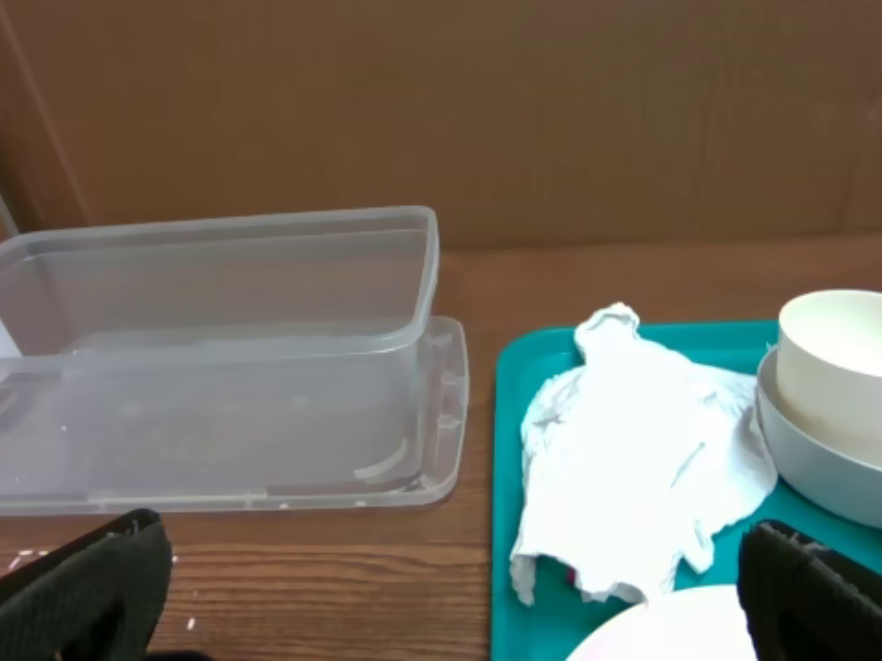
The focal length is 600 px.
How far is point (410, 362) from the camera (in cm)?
28.3
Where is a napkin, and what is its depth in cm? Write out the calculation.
Location: (649, 470)
Edge pixels: (521, 424), (715, 533)
Size in the image = √((715 - 521)² + (533 - 424)²) = 223 px
True size ≈ 11.7 cm
Distance from the camera = focal length × true size / size in the image = 600 × 11.7 / 223 = 31.5 cm
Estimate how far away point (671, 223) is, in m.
0.590
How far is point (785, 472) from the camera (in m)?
0.307
